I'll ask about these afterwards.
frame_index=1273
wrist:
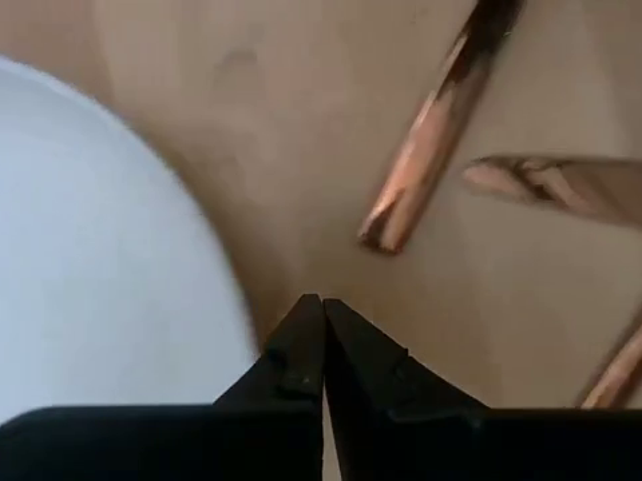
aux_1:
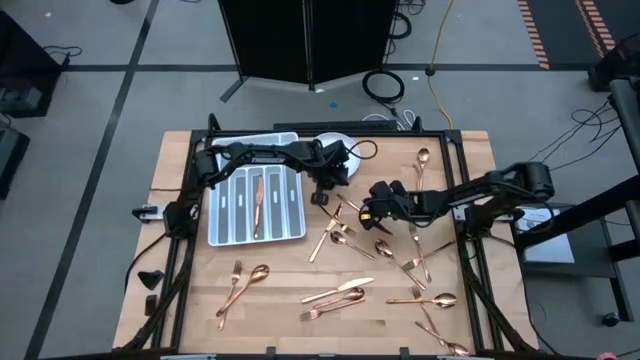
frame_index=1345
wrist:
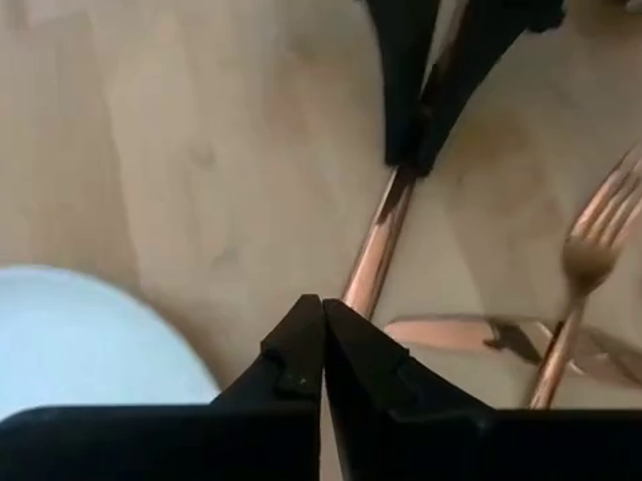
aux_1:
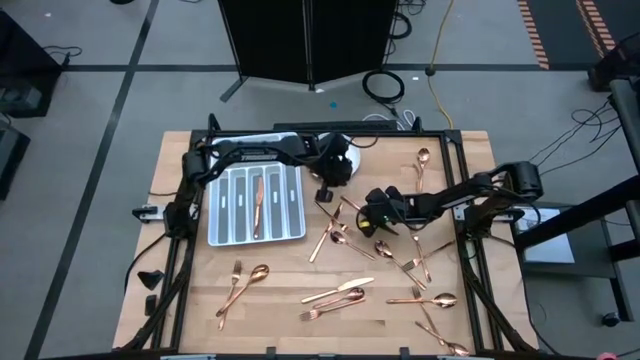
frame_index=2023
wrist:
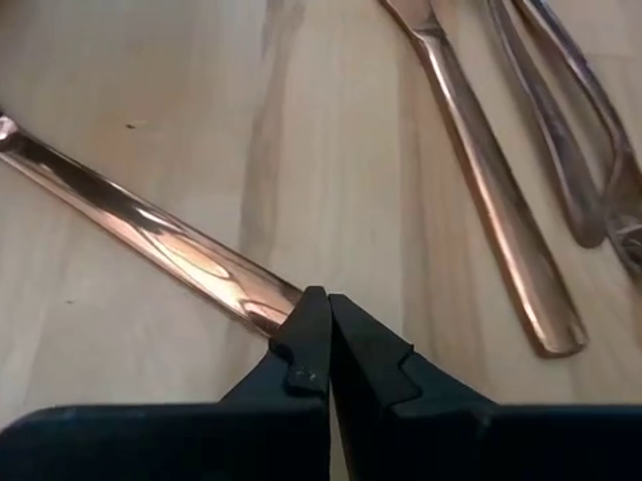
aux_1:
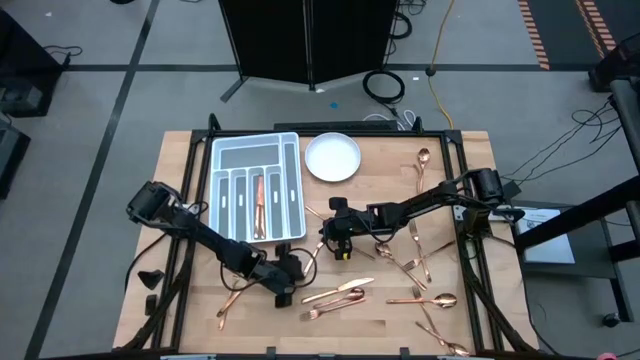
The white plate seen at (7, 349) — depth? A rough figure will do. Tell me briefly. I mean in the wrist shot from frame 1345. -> 7 inches or so.
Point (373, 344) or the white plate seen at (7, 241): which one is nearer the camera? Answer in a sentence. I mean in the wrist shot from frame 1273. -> That would be point (373, 344).
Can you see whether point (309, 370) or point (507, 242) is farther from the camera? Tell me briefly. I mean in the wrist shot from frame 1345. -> Looks like point (507, 242).
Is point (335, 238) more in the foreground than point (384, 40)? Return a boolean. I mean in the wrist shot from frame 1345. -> False
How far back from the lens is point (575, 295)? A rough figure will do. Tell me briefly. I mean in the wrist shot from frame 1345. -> About 7 inches from the camera.
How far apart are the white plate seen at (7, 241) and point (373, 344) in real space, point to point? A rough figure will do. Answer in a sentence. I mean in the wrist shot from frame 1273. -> I'd say 4 inches.
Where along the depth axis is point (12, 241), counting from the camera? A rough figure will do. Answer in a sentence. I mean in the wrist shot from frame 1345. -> The depth is 7 inches.
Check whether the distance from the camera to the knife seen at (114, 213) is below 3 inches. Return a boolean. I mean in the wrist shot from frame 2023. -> False
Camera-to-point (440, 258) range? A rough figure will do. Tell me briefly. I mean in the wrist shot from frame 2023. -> Estimated at 5 inches.
